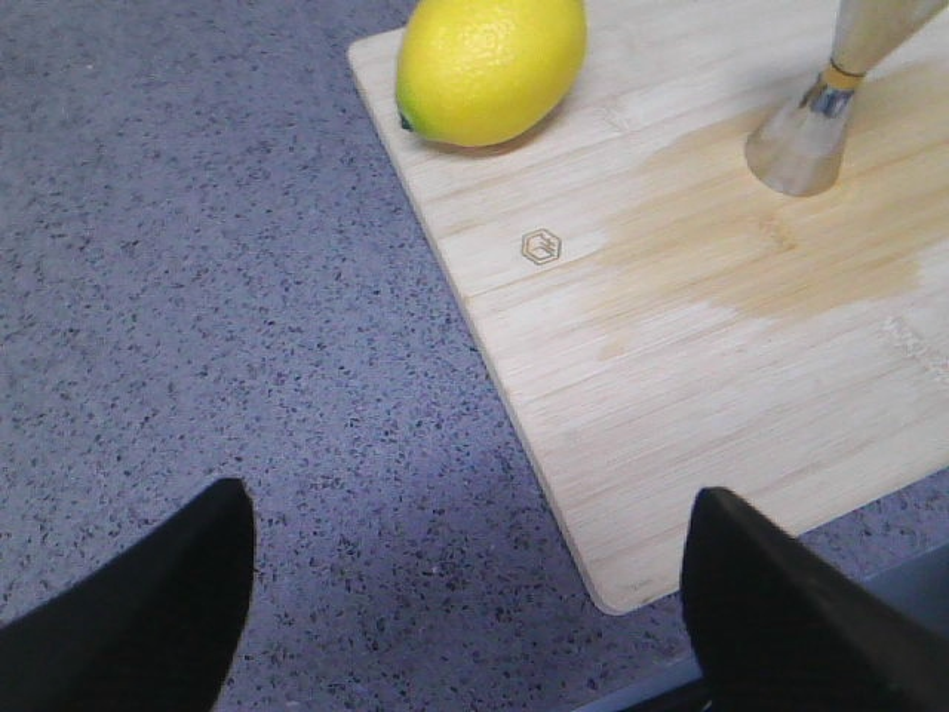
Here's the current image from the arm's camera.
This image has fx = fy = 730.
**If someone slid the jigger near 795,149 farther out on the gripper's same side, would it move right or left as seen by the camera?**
Right.

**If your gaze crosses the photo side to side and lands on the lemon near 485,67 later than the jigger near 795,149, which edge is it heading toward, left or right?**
Left.

